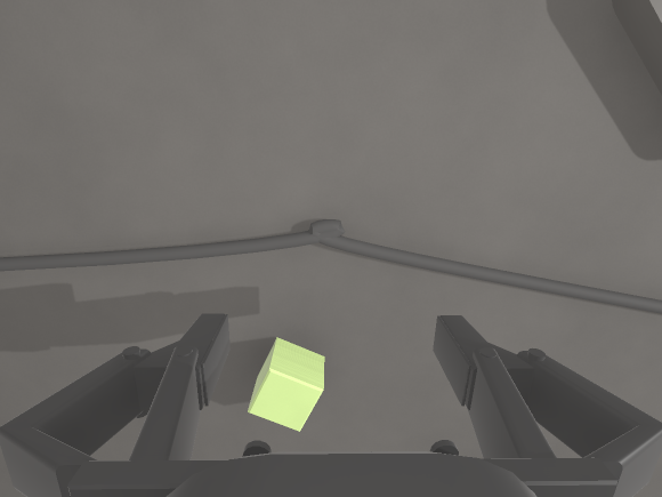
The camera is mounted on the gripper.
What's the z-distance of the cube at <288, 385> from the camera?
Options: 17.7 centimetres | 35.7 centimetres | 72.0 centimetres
17.7 centimetres
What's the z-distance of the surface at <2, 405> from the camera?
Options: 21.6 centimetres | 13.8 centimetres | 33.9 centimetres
21.6 centimetres
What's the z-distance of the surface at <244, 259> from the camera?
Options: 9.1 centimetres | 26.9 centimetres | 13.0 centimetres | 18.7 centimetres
18.7 centimetres
